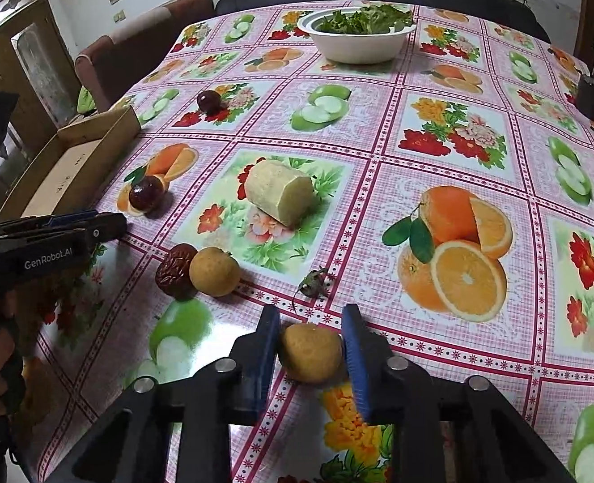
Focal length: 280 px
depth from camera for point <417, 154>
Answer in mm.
182 mm

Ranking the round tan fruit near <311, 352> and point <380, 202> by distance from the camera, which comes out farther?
Point <380, 202>

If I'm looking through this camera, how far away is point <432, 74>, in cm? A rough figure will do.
25 cm

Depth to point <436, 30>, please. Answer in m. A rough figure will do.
0.30 m

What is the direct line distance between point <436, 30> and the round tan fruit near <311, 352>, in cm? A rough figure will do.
47 cm

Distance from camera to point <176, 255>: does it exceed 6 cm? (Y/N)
Y

